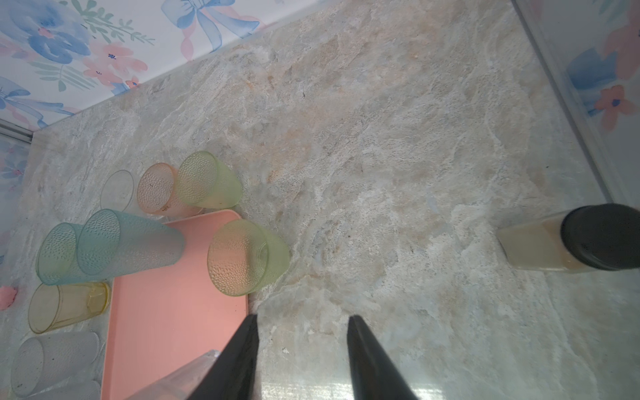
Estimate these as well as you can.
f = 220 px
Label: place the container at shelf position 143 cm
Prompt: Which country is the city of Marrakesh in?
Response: Marrakesh is in Morocco.

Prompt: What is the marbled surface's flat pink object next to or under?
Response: A group of tinted cups

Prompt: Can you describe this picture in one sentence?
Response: Several tinted, textured cups stand on and around a pink tray on a marbled surface, with a dark-lidded container off to the right and flowery patterns along the edges.

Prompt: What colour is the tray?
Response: Pink

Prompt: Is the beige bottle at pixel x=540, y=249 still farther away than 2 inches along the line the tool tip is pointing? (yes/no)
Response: Yes

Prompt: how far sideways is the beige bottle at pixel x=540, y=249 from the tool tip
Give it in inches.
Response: That's 8.1 inches right.

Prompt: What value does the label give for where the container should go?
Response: The label says the container should go at 143 cm.

